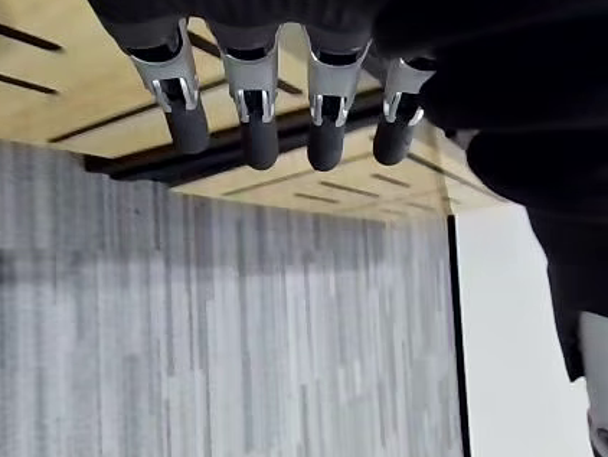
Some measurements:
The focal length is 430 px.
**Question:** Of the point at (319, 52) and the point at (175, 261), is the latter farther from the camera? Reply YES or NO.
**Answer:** YES

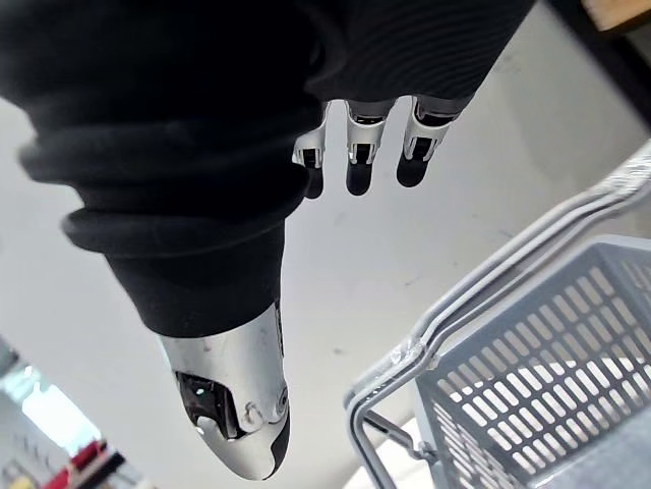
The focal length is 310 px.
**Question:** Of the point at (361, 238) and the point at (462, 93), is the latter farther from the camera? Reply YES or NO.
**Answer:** NO

